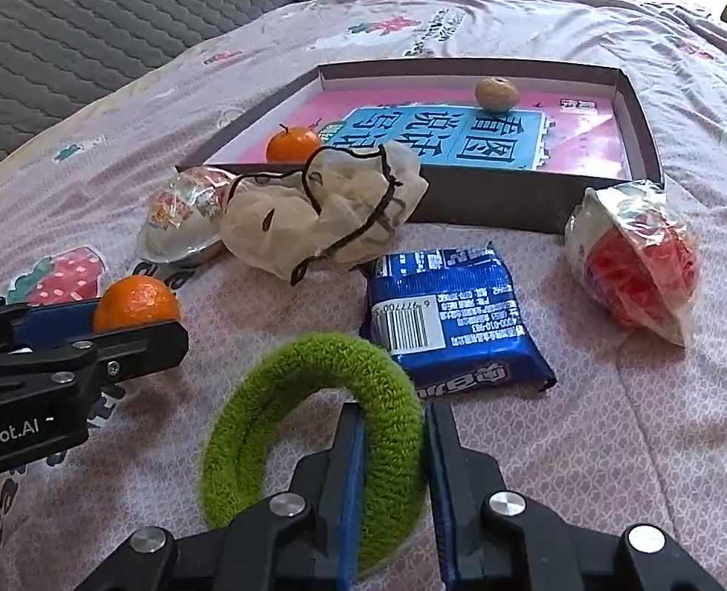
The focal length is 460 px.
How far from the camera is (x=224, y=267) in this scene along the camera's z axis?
23.2 cm

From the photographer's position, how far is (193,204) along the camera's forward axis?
220 mm

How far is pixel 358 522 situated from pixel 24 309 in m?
0.163

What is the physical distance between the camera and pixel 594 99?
32.7 centimetres

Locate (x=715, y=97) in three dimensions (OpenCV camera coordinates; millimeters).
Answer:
(341, -198, 318)

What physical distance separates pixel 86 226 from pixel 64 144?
0.282m

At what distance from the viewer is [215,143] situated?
1.054 ft

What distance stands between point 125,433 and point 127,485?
2.8 centimetres

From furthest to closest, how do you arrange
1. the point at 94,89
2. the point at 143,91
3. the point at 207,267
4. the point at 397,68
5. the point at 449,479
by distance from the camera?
the point at 94,89, the point at 143,91, the point at 397,68, the point at 207,267, the point at 449,479

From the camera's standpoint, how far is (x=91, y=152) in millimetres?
446

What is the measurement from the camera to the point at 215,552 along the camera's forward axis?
7.0 centimetres

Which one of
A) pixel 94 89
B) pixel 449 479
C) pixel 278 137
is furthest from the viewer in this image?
pixel 94 89

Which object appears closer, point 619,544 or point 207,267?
point 619,544

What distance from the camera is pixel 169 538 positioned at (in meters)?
0.067

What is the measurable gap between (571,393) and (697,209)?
0.157 meters

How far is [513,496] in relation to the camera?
7.6 cm

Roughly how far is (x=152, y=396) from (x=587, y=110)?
358 mm

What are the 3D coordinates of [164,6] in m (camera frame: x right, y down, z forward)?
(-0.464, -0.649, 0.811)

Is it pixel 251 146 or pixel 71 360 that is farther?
pixel 251 146

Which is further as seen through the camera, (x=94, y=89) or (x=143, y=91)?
(x=94, y=89)

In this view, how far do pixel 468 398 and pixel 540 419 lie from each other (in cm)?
2.6

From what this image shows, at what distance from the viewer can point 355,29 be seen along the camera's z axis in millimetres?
616

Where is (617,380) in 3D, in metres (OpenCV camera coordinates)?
(0.091, 0.031, 0.144)
